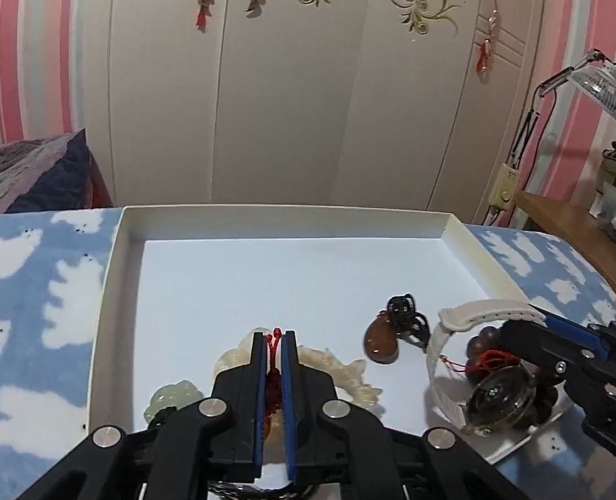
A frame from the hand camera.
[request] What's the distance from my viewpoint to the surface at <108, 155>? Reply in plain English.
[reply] The surface at <108, 155> sits 0.861 metres from the camera.
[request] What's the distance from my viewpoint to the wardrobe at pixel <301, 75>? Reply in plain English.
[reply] The wardrobe at pixel <301, 75> sits 0.887 metres from the camera.
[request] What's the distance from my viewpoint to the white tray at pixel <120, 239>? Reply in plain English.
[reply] The white tray at pixel <120, 239> sits 0.217 metres from the camera.
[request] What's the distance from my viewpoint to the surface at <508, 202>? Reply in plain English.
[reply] The surface at <508, 202> sits 1.063 metres from the camera.
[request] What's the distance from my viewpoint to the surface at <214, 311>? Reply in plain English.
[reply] The surface at <214, 311> sits 0.222 metres from the camera.
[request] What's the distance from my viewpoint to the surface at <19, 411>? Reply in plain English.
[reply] The surface at <19, 411> sits 0.120 metres from the camera.
